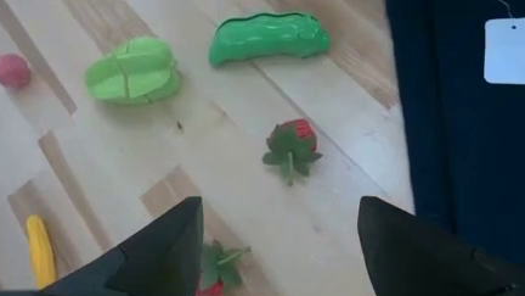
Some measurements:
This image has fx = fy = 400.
**Does the green pea pod have a width smaller than 60 millimetres? (Y/N)**
Y

**To put the green pea pod where the yellow banana is, should it go right or left in the photo?**
left

**Relative to where the yellow banana is in the frame, is the green pea pod up or down?**
up

